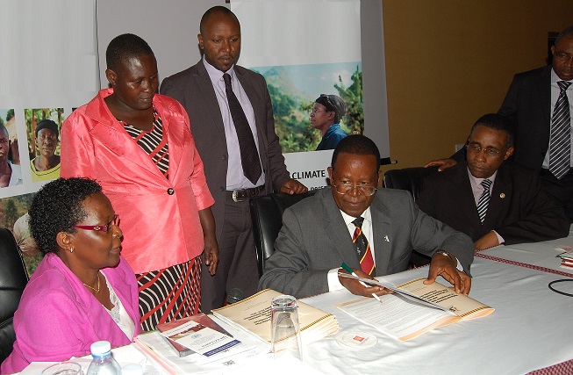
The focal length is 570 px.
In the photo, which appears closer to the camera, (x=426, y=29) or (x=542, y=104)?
(x=542, y=104)

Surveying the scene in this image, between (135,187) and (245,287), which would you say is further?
(245,287)

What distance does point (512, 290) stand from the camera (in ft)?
6.99

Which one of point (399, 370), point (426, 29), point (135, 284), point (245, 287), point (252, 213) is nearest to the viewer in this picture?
point (399, 370)

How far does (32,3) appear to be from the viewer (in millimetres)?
2916

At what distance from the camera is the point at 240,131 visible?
3.20 meters

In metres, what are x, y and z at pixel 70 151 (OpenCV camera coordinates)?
(-0.89, -0.15, 2.35)

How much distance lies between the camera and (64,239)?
1815mm

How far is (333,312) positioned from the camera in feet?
6.39

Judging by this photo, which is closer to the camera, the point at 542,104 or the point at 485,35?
the point at 542,104

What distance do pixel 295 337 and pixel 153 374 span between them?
40cm

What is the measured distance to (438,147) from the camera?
5.91 metres

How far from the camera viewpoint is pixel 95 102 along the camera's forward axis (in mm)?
2443

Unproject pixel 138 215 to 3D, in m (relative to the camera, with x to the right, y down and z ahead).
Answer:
(-0.63, 0.12, 2.41)

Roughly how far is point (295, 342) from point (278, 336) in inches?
2.0

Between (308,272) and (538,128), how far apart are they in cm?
225

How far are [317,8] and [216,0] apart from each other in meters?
0.75

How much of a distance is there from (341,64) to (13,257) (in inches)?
115

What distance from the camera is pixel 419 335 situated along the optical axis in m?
1.77

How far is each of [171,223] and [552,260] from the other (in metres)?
1.66

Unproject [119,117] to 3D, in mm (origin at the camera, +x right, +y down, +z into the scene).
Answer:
(-715, -301, 2447)

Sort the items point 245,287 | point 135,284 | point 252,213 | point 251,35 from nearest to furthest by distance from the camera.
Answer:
point 135,284 < point 252,213 < point 245,287 < point 251,35

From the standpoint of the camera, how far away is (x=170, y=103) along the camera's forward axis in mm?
2697
